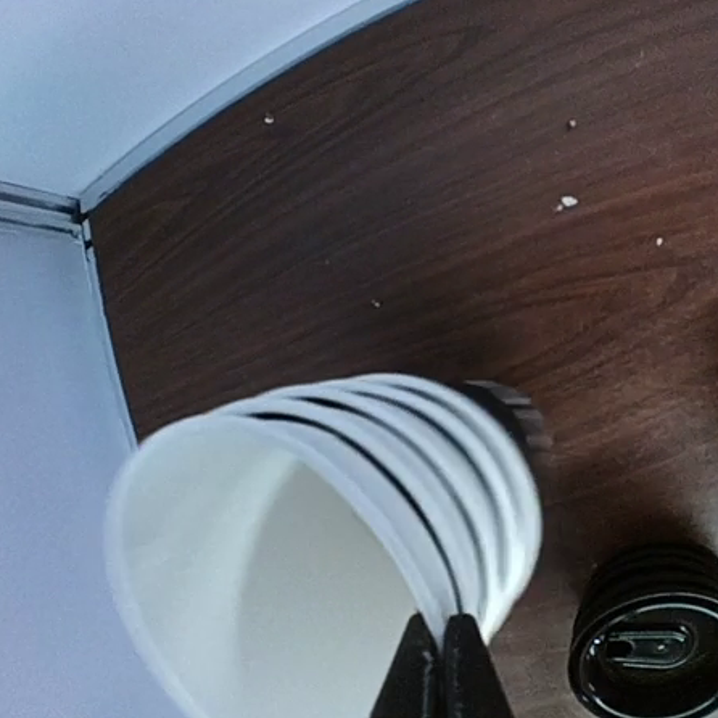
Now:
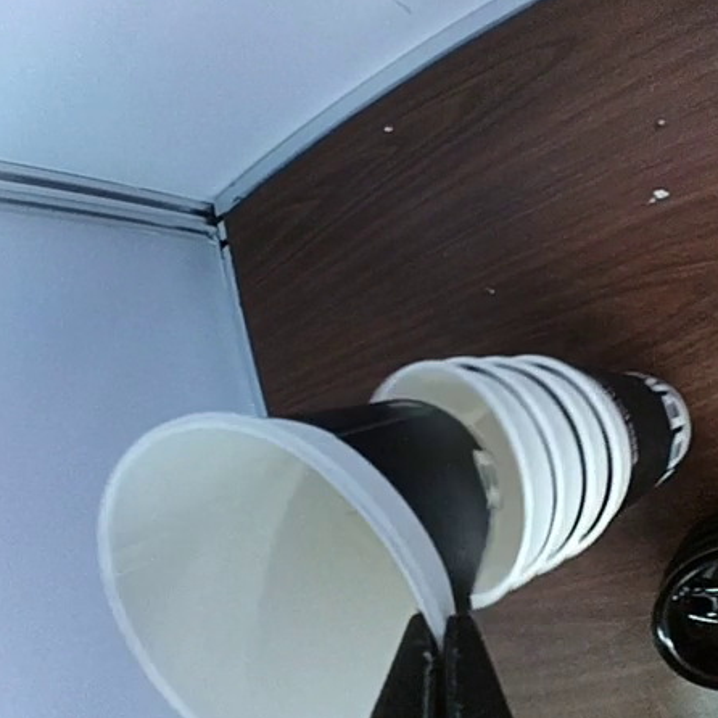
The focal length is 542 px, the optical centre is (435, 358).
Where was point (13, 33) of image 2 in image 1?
out of view
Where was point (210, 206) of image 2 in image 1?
[75, 202]
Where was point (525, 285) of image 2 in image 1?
[415, 298]
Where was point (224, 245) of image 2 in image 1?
[89, 246]
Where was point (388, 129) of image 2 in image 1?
[269, 120]
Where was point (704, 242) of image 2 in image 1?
[615, 255]
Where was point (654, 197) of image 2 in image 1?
[561, 204]
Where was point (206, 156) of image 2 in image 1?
[73, 147]
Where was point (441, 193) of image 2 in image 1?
[324, 194]
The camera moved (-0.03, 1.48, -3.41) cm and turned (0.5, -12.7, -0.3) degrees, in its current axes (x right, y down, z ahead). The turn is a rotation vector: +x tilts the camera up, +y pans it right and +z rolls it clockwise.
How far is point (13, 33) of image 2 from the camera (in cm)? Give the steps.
Match in image 1: out of view, so can't triangulate
Depth ~ 23.7 cm
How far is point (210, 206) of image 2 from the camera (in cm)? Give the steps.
Match in image 1: (75, 202)
Lens distortion: too large to triangulate
Depth ~ 52.8 cm
